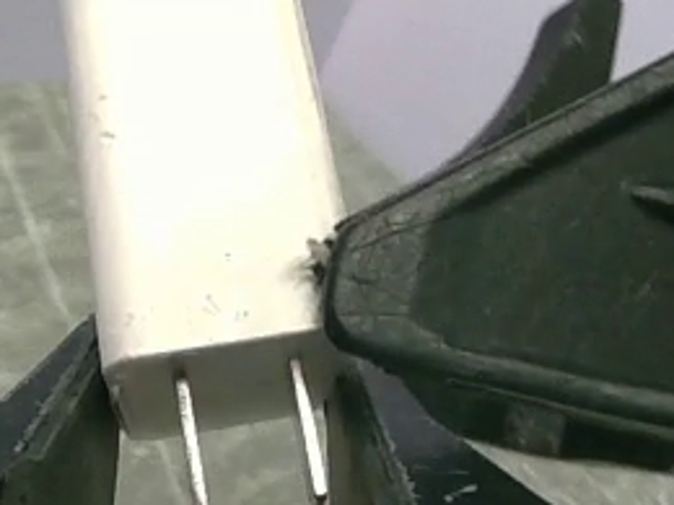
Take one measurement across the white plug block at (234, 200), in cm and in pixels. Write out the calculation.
Physical size ≈ 3.0 cm
Edge pixels: (90, 217), (339, 189)
Size in the image = √((339 − 90)² + (217 − 189)²) = 251 px
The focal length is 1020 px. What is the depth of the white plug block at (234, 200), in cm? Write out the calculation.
Depth = focal length × physical size ÷ size in the image = 1020 × 3.0 ÷ 251 = 12.2 cm
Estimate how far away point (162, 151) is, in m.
0.12
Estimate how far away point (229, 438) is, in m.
0.52
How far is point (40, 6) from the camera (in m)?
0.69
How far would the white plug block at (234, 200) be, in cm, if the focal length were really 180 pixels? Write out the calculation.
Depth = focal length × physical size ÷ size in the image = 180 × 3.0 ÷ 251 = 2.2 cm
